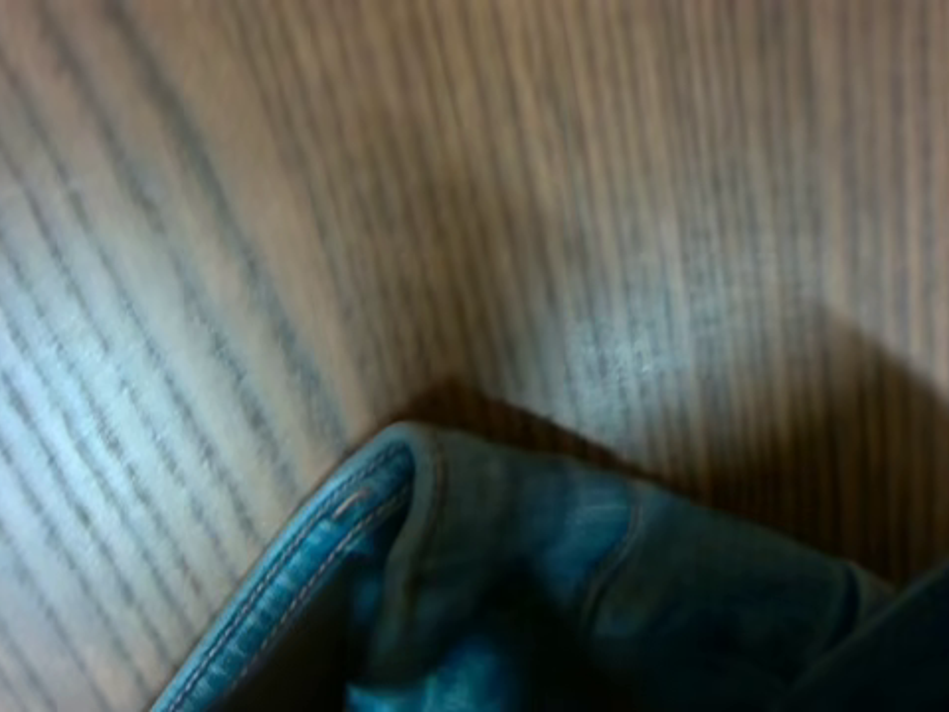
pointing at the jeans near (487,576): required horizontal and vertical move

0.8 centimetres to the right, 0.4 centimetres up

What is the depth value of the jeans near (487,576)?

Approximately 9.2 centimetres

